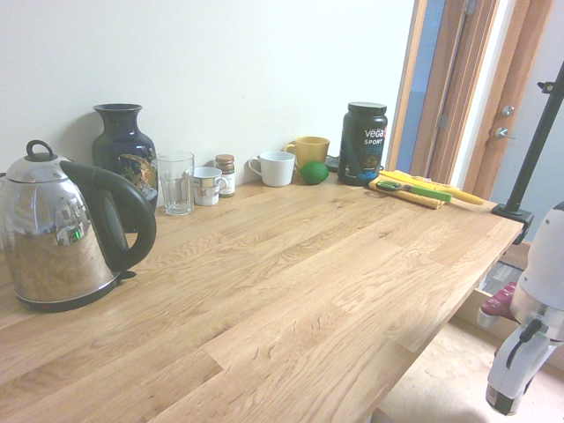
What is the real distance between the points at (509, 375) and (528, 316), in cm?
8.0
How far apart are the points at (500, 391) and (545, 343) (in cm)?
8.6
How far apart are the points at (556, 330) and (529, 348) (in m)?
0.041
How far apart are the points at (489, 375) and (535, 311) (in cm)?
10.4
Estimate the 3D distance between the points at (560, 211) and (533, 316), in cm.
14.1
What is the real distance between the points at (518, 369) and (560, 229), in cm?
18.0
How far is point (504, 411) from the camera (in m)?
0.531
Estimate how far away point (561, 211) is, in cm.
41.1
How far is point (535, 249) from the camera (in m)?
0.437
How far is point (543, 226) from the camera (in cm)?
43.0
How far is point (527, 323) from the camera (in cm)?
45.5
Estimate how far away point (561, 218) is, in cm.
40.7
